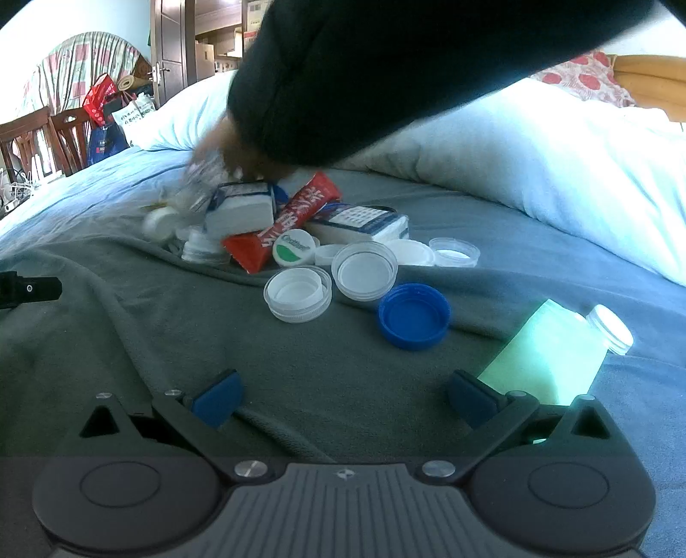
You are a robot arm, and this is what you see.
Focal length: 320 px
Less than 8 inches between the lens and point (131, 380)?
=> Yes
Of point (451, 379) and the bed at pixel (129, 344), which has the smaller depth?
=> Going with point (451, 379).
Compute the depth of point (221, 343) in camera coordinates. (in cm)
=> Its depth is about 16.5 centimeters.
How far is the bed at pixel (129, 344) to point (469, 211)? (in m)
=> Estimated: 0.347 meters.
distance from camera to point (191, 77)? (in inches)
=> Its depth is about 81.6 inches.
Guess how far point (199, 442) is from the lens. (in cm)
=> 6.5 centimeters, roughly.
